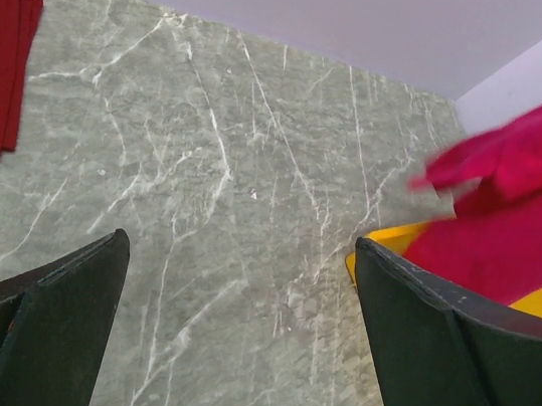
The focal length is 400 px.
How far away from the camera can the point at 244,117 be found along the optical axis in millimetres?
529

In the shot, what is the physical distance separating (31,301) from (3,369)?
0.047ft

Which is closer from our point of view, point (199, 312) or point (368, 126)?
point (199, 312)

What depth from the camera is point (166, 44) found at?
1.664ft

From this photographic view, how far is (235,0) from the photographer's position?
563 millimetres

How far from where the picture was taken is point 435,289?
95mm

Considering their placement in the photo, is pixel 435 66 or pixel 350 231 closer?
pixel 350 231

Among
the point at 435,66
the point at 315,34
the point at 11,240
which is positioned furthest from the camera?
the point at 435,66

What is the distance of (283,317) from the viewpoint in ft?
1.42

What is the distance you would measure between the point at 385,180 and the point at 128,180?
0.41 metres

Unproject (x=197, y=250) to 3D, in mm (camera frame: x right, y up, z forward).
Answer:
(-77, -50, 408)

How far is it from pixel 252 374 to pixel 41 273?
0.33m

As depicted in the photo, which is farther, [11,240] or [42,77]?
[42,77]

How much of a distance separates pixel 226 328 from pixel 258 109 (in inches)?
11.96

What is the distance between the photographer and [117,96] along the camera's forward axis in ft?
1.42

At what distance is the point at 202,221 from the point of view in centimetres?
42.7

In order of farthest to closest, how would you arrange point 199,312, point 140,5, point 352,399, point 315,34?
point 315,34, point 140,5, point 352,399, point 199,312

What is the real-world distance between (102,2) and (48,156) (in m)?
0.24

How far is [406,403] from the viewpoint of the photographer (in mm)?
100

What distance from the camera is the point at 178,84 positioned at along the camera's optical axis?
1.607 feet

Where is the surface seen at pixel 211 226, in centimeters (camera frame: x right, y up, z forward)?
(-6.5, -2.6, 43.1)

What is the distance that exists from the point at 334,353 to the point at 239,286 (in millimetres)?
135

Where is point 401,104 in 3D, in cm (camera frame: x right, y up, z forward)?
(25.8, 19.6, 78.3)
